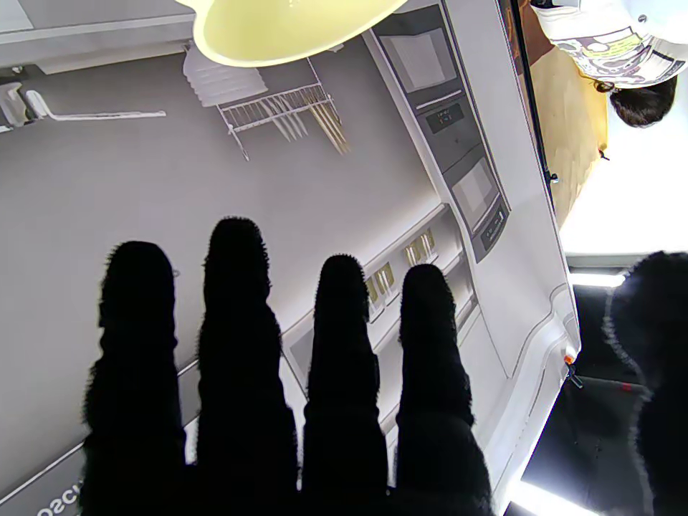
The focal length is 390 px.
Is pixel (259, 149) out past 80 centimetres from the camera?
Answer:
no
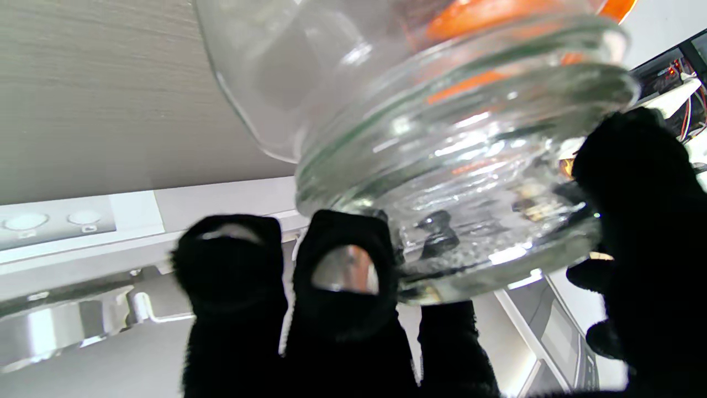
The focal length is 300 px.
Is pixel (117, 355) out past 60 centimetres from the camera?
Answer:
no
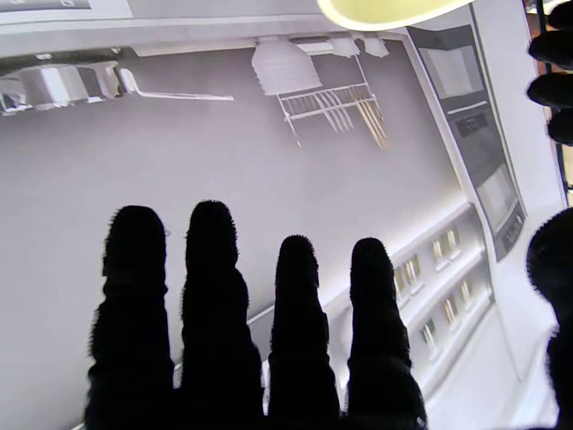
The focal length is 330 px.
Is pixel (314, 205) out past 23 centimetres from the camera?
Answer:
yes
